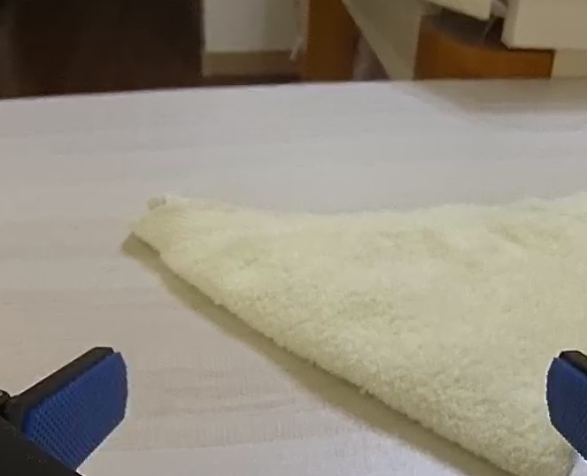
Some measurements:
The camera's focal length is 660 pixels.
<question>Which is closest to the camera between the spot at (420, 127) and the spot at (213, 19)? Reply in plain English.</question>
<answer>Of the two, the spot at (420, 127) and the spot at (213, 19), the one nearest the camera is the spot at (420, 127).</answer>
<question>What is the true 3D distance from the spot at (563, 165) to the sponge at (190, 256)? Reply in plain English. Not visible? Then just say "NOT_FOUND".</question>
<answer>NOT_FOUND</answer>
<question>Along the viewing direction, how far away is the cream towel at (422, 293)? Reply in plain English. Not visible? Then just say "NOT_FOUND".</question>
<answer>The cream towel at (422, 293) sits 23.9 centimeters from the camera.</answer>
